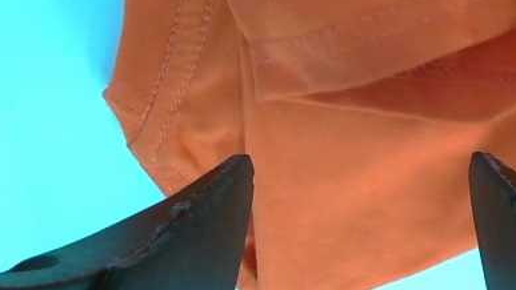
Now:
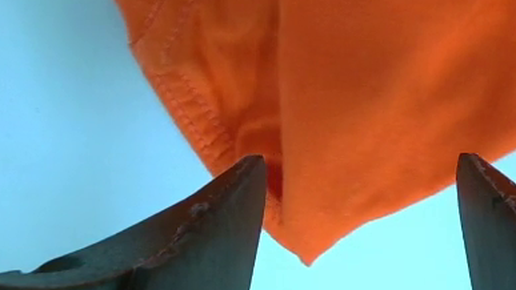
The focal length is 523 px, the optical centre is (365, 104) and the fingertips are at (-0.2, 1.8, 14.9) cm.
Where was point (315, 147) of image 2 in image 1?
[287, 235]
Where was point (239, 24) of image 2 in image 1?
[218, 127]
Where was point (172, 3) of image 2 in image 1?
[157, 113]
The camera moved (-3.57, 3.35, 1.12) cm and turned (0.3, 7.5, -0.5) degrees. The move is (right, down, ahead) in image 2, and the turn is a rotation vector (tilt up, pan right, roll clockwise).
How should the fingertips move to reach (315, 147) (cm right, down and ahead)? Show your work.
In image 1: (287, 235)
Lens distortion: small
Without the rotation = (287, 235) rotated by (-0.3, -7.5, 0.5) degrees = (214, 241)
Parallax in x = 214 - 315 = -101 px
Pixels from centre = 214 - 365 = -151 px
Depth = (focal length × move right - pixels from centre × move ahead) / parallax = (523 × (-3.57) - (-151) × 1.12) / (-101) = (-1867.11 - (-169.12)) / (-101) = -1697.99 / (-101) = 16.8 cm
Right of the camera = (x - centre x) × depth / focal length = (315 - 365) × 16.8 / 523 = -1.6 cm
Down from the camera = (y - centre y) × depth / focal length = (147 - 104) × 16.8 / 523 = 1.4 cm
From the fingertips = (right, down, depth) - fingertips = (-1.6, 1.4, 16.8) - (-0.2, 1.8, 14.9) = (-1.4, -0.4, 1.9) cm
Would closing now pinch that exact spot? maybe
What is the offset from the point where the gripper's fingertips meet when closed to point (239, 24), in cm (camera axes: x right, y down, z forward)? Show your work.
In image 1: (218, 127)
Lens distortion: small
Without the rotation = (218, 127) rotated by (-0.3, -7.5, 0.5) degrees = (141, 129)
Parallax in y = 129 - 24 = 105 px
Pixels from centre = 129 - 104 = 25 px
Depth = (focal length × move down - pixels from centre × move ahead) / parallax = (523 × 3.35 - 25 × 1.12) / 105 = (1752.05 - 28) / 105 = 1724.05 / 105 = 16.4 cm
Right of the camera = (x - centre x) × depth / focal length = (239 - 365) × 16.4 / 523 = -4.0 cm
Down from the camera = (y - centre y) × depth / focal length = (24 - 104) × 16.4 / 523 = -2.5 cm
From the fingertips = (right, down, depth) - fingertips = (-4.0, -2.5, 16.4) - (-0.2, 1.8, 14.9) = (-3.8, -4.3, 1.5) cm
Would closing now pinch that exact spot? no
